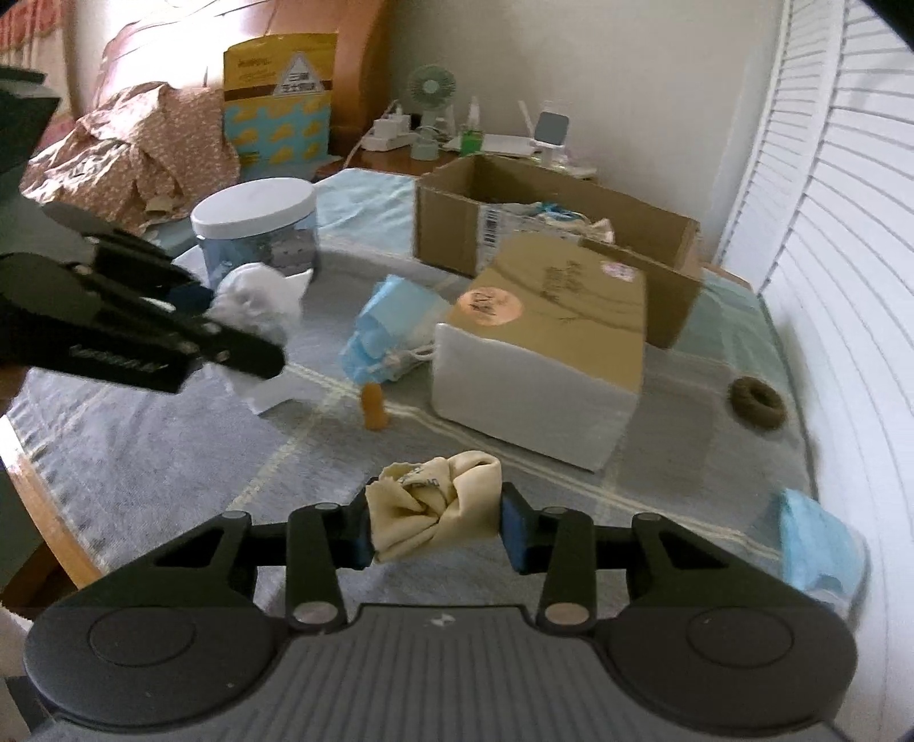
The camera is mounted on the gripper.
1. How wide must the gripper open to fit around the cardboard box at (541,349)?
[A] 9.0 centimetres [B] 13.1 centimetres [C] 27.5 centimetres [D] 19.0 centimetres
[A] 9.0 centimetres
2. Let me know the depth of the blue face mask at (395,328).
[A] 14.6 centimetres [B] 22.1 centimetres
[B] 22.1 centimetres
